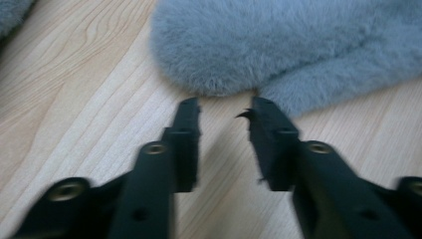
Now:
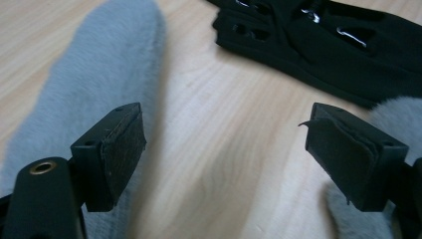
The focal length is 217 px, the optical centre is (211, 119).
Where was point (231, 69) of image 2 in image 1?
out of view
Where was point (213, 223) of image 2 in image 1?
[90, 62]
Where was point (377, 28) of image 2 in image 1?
out of view
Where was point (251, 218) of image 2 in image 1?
[128, 57]
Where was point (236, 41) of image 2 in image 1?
out of view
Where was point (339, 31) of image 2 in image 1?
out of view
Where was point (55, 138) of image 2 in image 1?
out of view
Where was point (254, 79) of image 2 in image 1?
out of view
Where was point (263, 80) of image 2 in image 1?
out of view
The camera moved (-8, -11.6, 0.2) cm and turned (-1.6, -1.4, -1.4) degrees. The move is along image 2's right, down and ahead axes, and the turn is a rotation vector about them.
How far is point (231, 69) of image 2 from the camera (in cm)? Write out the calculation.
Match in image 1: out of view, so can't triangulate
Estimated depth ≈ 19.1 cm
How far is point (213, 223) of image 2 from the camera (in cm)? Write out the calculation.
Match in image 1: (90, 62)
Lens distortion: small
Corrected for the turn = (90, 62) rotated by (1.6, 1.4, 1.4) degrees = (97, 53)
Parallax in y = 53 − 223 = -170 px
Pixels from centre = 53 − 119 = -66 px
Depth = (focal length × move down − pixels from centre × move ahead) ÷ parallax = (217 × (-11.6) − (-66) × 0.2) ÷ (-170) = (-2517.2 − (-13.2)) ÷ (-170) = -2504 ÷ (-170) = 14.7 cm
